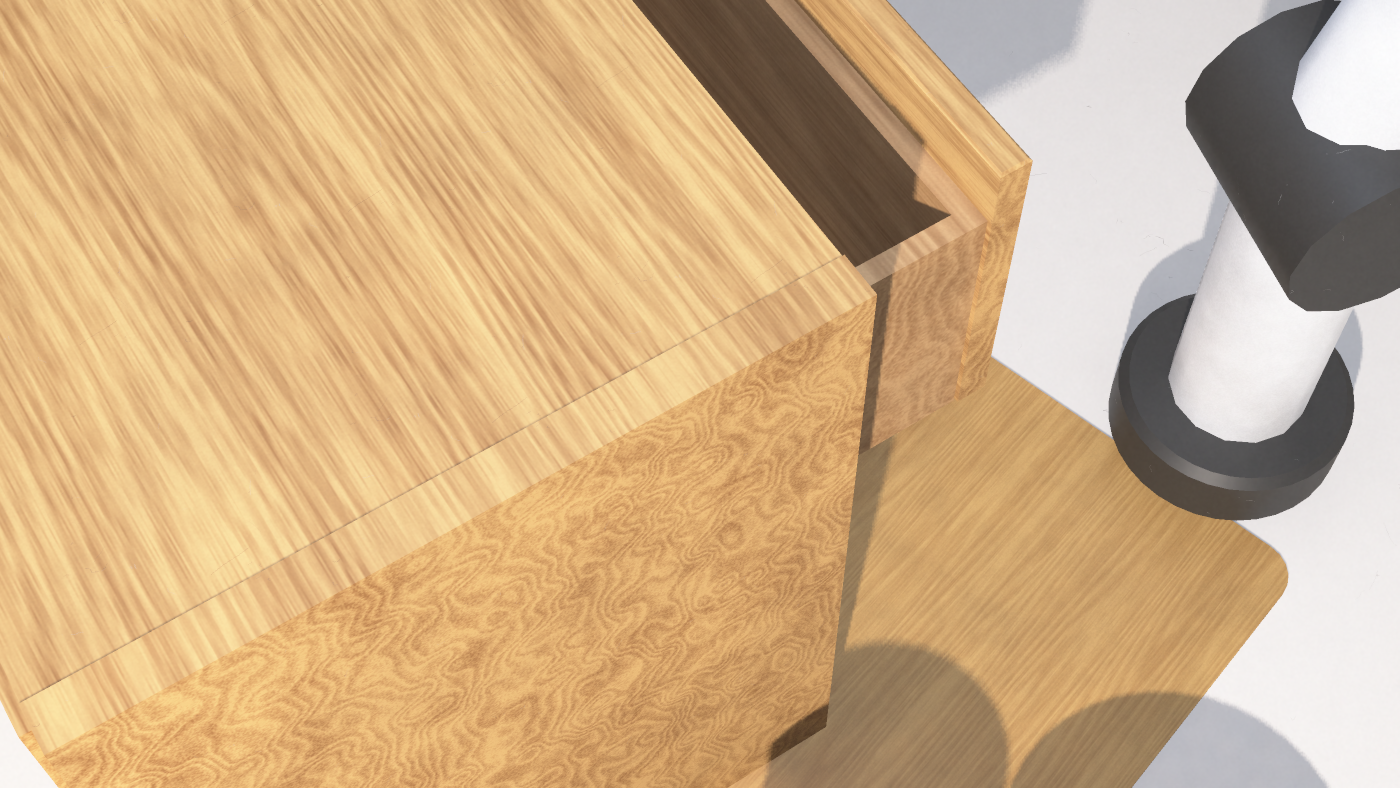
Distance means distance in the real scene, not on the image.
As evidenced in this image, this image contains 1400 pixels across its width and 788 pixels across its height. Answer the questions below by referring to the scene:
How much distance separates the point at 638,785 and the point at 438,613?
22.5 centimetres

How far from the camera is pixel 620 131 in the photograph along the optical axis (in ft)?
1.969

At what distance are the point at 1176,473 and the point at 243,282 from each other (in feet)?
1.472

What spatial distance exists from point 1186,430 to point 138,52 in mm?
471

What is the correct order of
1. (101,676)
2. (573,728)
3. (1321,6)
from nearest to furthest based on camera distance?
(101,676), (573,728), (1321,6)

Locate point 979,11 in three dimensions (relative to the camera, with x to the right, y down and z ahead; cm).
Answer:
(14.2, -19.4, 104.2)

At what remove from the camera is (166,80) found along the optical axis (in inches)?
24.07

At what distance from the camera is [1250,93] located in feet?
2.408

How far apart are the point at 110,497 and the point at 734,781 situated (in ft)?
1.182

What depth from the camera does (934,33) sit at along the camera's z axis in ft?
3.396

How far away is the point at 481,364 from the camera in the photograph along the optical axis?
0.559 meters

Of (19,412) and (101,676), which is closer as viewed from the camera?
(101,676)

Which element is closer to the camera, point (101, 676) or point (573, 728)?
point (101, 676)

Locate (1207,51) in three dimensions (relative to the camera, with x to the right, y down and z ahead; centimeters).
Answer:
(25.4, -17.1, 102.8)

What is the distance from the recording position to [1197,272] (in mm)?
959

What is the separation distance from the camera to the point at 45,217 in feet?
1.923

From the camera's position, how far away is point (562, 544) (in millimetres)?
577

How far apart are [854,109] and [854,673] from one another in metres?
0.285

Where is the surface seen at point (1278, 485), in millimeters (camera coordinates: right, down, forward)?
(243, 38, 864)

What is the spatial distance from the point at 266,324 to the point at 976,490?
416mm

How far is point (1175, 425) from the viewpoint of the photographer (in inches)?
34.49

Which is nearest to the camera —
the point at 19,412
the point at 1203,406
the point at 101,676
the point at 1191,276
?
the point at 101,676

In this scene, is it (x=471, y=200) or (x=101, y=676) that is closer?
(x=101, y=676)
